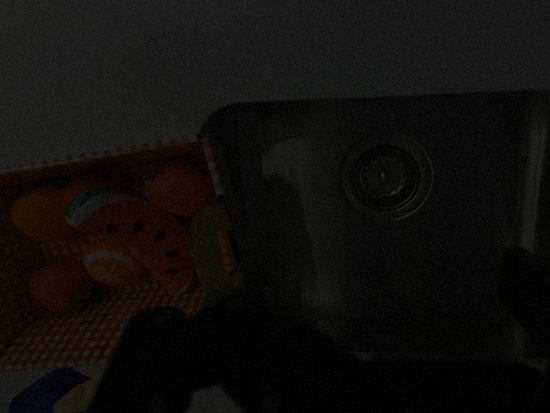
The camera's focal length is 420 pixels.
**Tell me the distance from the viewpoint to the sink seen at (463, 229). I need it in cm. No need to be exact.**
53 cm

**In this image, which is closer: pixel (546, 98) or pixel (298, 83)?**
Pixel (298, 83)

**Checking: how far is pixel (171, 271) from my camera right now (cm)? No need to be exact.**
39 cm

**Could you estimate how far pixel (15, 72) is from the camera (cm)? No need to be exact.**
43 cm

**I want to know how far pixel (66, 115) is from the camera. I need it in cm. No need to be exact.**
43 cm

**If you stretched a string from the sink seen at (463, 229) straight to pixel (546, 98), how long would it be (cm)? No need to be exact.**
18 cm

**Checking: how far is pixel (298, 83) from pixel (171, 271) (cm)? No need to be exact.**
21 cm

